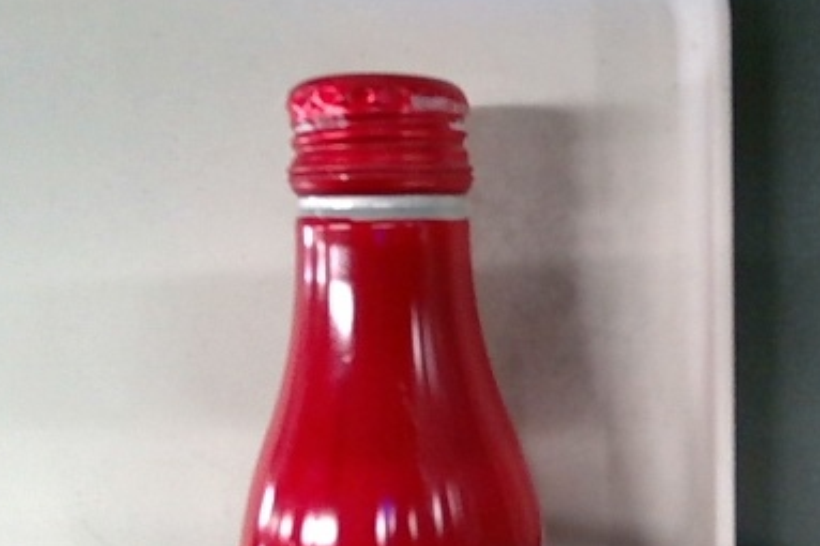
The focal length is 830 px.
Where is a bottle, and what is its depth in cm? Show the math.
Pixel: (395, 527)
Edges: (260, 462), (525, 462)
Apparent span = 525 - 260 = 265 px
Actual span ~ 4.2 cm
Depth = focal length * actual span / apparent span = 830 * 4.2 / 265 = 13.2 cm
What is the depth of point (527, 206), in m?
0.157
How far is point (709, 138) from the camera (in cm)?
14.7
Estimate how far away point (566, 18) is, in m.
0.149
